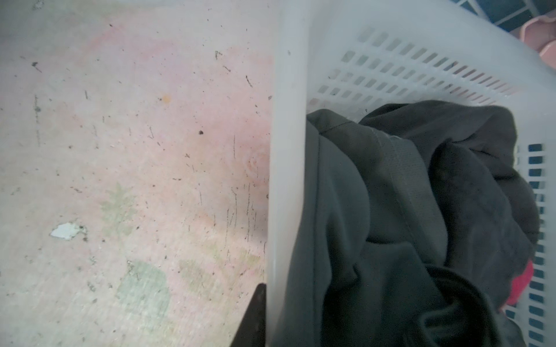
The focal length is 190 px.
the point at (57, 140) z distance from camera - 126 millimeters
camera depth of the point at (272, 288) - 71 millimeters
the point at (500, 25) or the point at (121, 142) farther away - the point at (500, 25)
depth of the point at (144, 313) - 141 millimeters
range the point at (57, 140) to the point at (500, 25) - 521 millimeters
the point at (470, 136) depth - 168 millimeters
